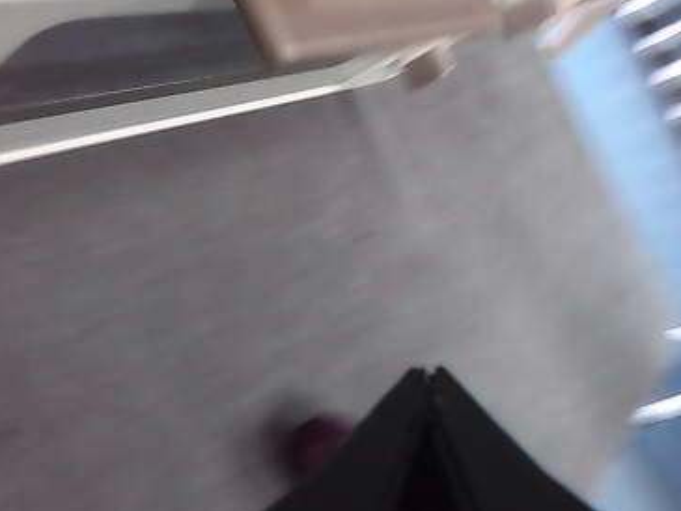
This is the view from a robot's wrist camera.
I'd like the distance from the camera to point column 377, row 485. 9 centimetres
Could you figure out which of the beige handle seen at column 366, row 8 and point column 661, row 290 is farther away? Point column 661, row 290
Identify whichever of point column 30, row 32 and point column 366, row 357 lies farther from the camera. Point column 366, row 357
Is point column 278, row 56 in excess of 45 centimetres from the lens? (Y/N) N
